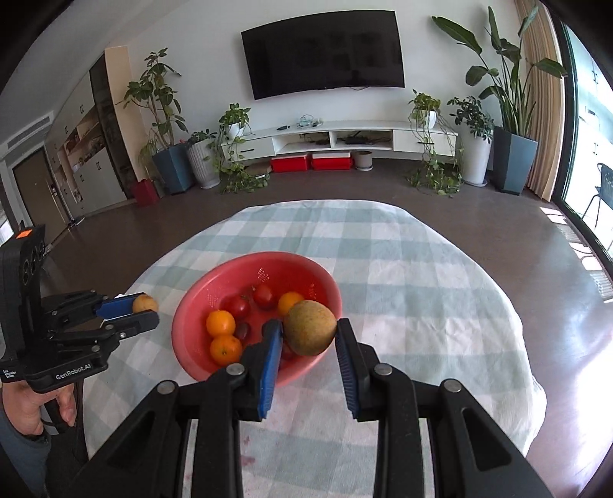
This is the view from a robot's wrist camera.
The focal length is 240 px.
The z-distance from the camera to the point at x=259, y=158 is 2.09 m.
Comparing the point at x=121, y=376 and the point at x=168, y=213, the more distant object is the point at x=168, y=213.
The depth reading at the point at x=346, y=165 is 1.94 m.
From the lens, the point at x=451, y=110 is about 1.41 m away.
